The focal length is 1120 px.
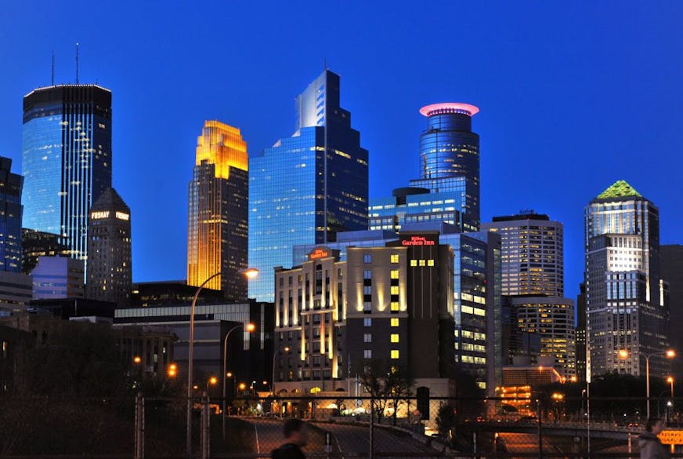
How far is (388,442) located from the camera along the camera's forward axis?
76625 mm

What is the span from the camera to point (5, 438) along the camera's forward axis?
4041cm

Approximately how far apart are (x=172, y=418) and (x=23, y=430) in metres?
25.8

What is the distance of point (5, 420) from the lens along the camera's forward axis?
40.8 metres

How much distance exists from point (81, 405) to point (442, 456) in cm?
2713

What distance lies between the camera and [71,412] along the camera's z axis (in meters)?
42.8

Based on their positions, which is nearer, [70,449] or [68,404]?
[70,449]

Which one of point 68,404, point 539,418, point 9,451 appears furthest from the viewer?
point 68,404

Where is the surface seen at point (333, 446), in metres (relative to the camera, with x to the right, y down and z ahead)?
(-0.44, 11.67, 60.66)

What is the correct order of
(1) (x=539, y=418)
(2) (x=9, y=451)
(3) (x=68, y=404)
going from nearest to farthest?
(1) (x=539, y=418)
(2) (x=9, y=451)
(3) (x=68, y=404)

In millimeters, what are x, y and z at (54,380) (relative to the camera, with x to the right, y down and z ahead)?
(-19875, 10466, 77812)

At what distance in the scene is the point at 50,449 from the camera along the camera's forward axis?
4181cm

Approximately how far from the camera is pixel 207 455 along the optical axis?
29.0 meters

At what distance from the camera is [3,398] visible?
31.0 meters

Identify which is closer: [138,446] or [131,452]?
[138,446]

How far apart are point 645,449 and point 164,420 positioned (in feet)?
135

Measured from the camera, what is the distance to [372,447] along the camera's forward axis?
28.3m

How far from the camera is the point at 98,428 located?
44125mm

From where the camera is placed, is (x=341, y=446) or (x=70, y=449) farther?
(x=341, y=446)

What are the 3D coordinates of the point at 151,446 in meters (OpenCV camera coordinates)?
(-8.22, 9.35, 48.62)

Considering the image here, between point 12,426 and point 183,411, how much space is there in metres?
30.7

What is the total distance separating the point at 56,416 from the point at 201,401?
55.0ft

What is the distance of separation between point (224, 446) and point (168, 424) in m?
5.02
